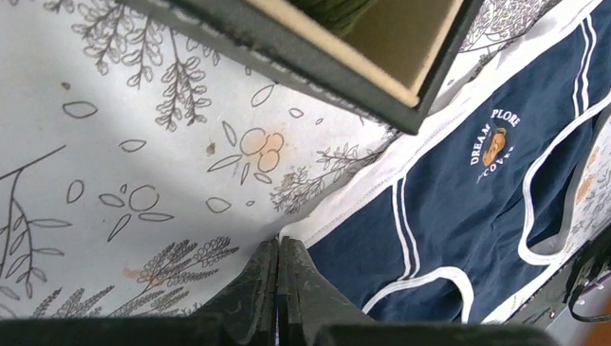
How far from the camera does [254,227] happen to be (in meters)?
0.141

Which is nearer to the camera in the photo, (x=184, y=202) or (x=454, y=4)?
(x=454, y=4)

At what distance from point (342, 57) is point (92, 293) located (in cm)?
9.5

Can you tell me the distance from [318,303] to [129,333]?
0.057 meters

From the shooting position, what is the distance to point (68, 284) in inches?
4.17

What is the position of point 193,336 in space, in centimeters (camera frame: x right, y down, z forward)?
(-0.9, 1.3, 3.2)

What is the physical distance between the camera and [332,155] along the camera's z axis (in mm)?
152

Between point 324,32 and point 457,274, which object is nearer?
point 324,32

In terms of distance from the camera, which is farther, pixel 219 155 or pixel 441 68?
pixel 219 155

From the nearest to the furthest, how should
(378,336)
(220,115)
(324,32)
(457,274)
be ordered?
1. (378,336)
2. (324,32)
3. (220,115)
4. (457,274)

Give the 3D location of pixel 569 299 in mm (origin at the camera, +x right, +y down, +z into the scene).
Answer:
(336, 161, 519)

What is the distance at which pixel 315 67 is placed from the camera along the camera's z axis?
0.223 ft

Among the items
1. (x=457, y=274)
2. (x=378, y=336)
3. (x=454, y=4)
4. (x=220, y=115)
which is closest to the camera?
(x=378, y=336)

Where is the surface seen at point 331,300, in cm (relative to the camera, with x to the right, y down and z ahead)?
(0.6, 2.7, 8.6)

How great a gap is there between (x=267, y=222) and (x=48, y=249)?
0.068m

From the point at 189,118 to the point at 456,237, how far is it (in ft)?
0.577

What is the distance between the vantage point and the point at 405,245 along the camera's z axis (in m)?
0.198

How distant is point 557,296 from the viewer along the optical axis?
49.0 centimetres

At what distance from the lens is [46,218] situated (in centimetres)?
9.6

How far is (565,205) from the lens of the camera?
12.89 inches

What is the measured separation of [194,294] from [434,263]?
138 mm

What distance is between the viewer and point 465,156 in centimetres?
20.6

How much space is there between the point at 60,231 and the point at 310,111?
8.2 cm
